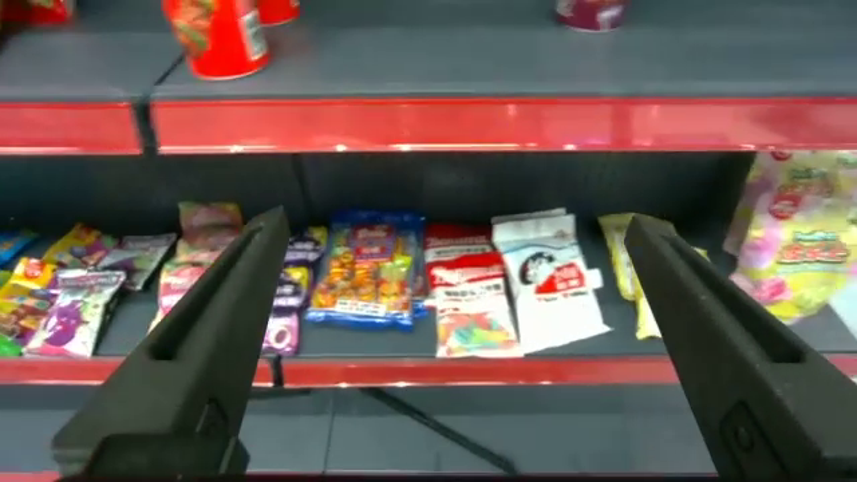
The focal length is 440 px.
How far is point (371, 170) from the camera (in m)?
0.747
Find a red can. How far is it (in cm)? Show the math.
Location: (216, 24)
Edges: (180, 40), (265, 40)
Span in the image = 265 - 180 = 85 px
Real span: about 6.4 cm
Distance from the camera = focal length * real span / span in the image = 440 * 6.4 / 85 = 33.1 cm
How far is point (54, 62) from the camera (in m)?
0.389
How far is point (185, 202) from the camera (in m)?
0.809
